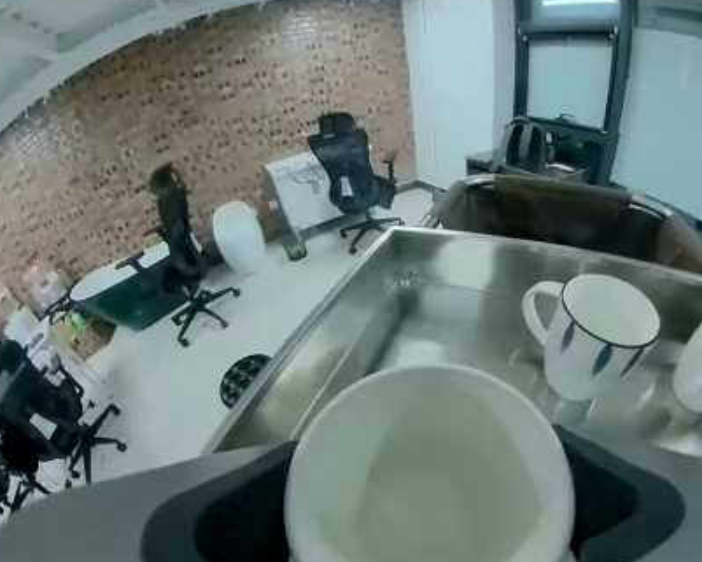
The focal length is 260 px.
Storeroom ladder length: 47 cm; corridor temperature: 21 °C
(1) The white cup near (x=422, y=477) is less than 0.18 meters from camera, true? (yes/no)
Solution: Yes
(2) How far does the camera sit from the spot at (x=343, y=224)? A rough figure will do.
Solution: 2.9 meters
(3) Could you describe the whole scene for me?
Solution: A gripper holds a pale cup over a shiny metal cart, where a white mug with dark blue leaf-like marks is sitting. Beyond the cart is a room with a pale floor, several black office chairs and a brick-patterned wall. A brown fabric bin hangs at the far side of the cart, near a dark-framed window or door.
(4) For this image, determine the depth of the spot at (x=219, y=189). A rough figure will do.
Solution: 2.7 meters
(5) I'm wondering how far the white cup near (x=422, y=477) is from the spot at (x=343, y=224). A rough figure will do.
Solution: 2.9 meters
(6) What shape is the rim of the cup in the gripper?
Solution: The rim is round.
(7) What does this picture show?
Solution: It shows a gripper holding a pale cup above a metal cart in a room with office chairs and a brick-patterned wall.
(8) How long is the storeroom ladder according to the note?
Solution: 47 cm
